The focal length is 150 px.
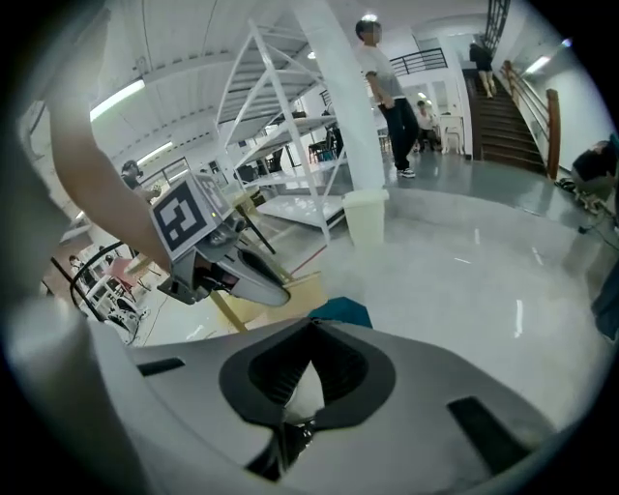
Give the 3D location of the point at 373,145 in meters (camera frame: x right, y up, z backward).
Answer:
(0.556, 0.859, -1.075)

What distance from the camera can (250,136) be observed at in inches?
86.09

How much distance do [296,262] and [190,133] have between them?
18.468 feet

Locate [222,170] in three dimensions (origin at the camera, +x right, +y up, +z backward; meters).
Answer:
(-3.108, 2.636, -4.481)

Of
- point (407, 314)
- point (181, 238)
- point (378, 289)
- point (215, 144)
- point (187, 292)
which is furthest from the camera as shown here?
point (215, 144)

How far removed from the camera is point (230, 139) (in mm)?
1849

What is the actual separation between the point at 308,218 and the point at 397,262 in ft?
3.11

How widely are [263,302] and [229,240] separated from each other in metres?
0.09

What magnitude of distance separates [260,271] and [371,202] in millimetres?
902

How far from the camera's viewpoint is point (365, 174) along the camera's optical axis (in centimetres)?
120.7

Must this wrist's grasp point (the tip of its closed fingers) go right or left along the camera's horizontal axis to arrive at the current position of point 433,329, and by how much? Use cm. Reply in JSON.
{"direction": "right", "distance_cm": 59.9}

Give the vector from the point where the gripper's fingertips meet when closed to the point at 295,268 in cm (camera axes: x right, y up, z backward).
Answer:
(-11.5, -15.2, -112.1)

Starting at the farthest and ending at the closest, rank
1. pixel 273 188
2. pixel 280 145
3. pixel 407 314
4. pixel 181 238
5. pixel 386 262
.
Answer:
1. pixel 273 188
2. pixel 280 145
3. pixel 386 262
4. pixel 407 314
5. pixel 181 238

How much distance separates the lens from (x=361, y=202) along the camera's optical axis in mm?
926

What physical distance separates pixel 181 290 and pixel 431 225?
1.56 m

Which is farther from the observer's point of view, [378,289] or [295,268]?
[295,268]

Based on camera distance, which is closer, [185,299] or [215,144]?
[185,299]

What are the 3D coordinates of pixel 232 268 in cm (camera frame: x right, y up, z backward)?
(-8.6, -2.7, -15.2)

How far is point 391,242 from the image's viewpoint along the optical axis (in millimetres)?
1095

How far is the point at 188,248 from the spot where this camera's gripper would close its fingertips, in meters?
0.12

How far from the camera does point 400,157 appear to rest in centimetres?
132.2

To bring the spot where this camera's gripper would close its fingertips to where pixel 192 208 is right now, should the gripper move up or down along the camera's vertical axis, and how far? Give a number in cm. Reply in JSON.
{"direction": "up", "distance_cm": 8.7}

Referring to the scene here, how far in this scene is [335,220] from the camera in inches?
55.59

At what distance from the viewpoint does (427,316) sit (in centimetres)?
57.5

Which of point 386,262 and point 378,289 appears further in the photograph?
point 386,262

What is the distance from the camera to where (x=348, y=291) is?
873 millimetres

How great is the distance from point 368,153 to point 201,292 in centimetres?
142.2
